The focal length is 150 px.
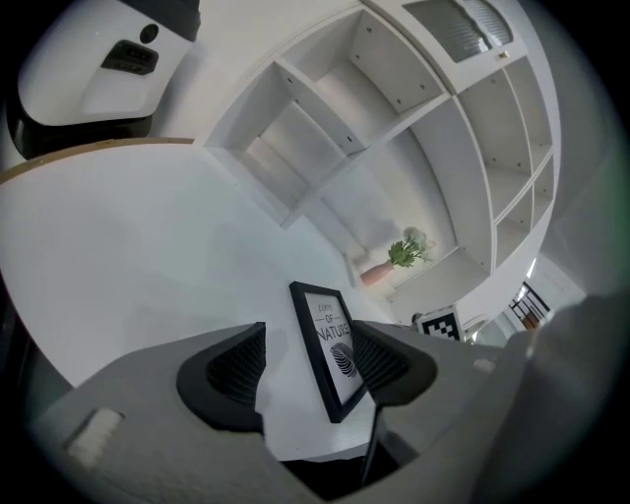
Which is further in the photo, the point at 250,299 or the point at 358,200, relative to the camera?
the point at 358,200

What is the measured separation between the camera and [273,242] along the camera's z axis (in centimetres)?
26.9

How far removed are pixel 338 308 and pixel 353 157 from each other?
0.31m

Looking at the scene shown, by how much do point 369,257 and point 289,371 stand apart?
0.59 metres

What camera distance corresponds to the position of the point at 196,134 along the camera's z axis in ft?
0.73

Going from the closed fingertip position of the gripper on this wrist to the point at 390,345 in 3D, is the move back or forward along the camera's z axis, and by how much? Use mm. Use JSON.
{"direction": "back", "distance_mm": 53}

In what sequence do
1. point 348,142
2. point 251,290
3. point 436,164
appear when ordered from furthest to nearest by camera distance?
1. point 436,164
2. point 348,142
3. point 251,290

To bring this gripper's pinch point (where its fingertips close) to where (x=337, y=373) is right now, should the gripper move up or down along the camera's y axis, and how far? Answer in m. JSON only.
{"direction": "down", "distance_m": 0.115}

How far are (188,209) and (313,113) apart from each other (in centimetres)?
39.8

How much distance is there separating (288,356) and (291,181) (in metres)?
0.50

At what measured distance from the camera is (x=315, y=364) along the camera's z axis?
0.504 ft

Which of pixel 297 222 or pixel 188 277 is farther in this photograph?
pixel 297 222

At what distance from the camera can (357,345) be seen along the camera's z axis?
8.6 cm

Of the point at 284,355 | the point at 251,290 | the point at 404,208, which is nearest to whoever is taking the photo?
the point at 284,355

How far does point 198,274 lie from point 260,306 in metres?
0.08

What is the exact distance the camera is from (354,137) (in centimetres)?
23.8

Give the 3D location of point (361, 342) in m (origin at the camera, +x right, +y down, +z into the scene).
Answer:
(0.030, 0.056, 0.081)

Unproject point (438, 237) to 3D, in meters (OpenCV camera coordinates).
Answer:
(0.604, -0.064, 0.588)

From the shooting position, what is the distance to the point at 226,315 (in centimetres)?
12.3

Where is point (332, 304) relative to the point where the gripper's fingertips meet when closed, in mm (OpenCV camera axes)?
(30, 53, 172)

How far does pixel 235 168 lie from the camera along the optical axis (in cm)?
31.0

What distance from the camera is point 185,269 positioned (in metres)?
0.12

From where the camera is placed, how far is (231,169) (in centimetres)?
29.6

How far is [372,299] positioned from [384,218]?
334mm

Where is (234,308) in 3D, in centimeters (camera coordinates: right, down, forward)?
(-7.9, 5.9, 13.5)

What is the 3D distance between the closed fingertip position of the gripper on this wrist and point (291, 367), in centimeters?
8.4
